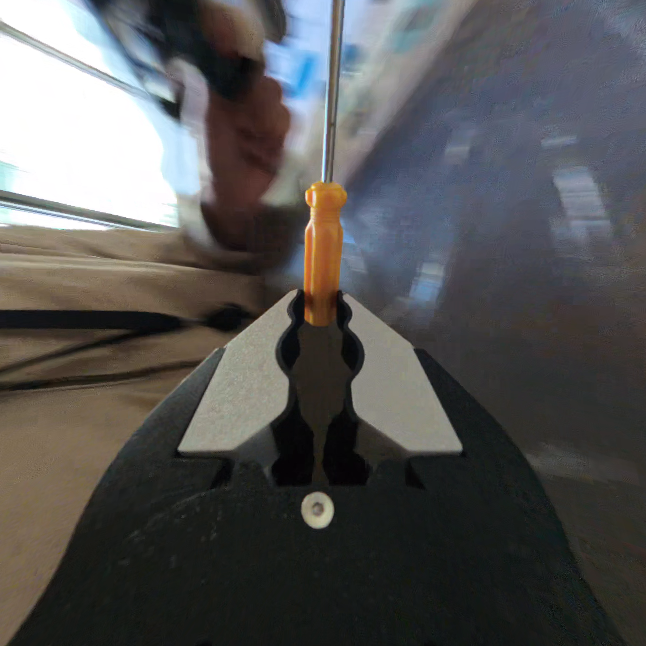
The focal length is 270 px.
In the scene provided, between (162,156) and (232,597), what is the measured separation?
2.811m

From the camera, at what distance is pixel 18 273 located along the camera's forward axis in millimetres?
231

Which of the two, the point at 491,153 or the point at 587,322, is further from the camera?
the point at 491,153

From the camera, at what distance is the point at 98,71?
194.2 centimetres

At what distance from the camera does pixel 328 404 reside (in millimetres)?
234

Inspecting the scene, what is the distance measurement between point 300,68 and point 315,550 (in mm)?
363

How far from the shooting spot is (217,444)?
0.065 m

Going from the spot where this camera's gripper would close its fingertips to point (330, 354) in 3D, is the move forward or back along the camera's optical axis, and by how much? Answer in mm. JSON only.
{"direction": "forward", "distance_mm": 80}

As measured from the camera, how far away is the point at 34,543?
161mm

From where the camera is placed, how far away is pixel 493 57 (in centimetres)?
14.5

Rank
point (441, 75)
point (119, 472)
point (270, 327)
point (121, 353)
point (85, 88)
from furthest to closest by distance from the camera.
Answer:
point (85, 88) > point (121, 353) > point (441, 75) > point (270, 327) > point (119, 472)

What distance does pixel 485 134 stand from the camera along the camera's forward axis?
0.148 metres

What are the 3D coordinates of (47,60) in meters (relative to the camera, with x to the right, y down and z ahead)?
(-1.810, -1.728, 1.784)

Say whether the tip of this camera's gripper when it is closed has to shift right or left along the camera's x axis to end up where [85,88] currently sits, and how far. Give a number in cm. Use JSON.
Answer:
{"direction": "left", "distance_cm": 166.0}

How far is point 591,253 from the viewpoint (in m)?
0.117

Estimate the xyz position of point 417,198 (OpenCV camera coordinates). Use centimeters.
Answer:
(6.1, -8.1, 17.7)

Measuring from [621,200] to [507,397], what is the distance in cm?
9.7

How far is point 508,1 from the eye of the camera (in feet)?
0.459

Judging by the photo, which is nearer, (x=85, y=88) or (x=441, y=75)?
(x=441, y=75)

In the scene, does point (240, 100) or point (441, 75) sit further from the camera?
point (240, 100)

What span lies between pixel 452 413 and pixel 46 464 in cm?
25.9

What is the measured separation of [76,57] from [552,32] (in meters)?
3.054

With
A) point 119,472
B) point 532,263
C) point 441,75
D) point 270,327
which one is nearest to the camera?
point 119,472

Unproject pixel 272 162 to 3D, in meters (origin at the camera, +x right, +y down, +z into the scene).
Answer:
(-0.043, -0.139, 0.234)

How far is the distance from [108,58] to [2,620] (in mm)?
365

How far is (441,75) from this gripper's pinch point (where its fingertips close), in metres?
0.155

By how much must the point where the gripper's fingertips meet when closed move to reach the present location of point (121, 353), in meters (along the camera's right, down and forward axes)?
(-0.185, 0.043, 0.098)
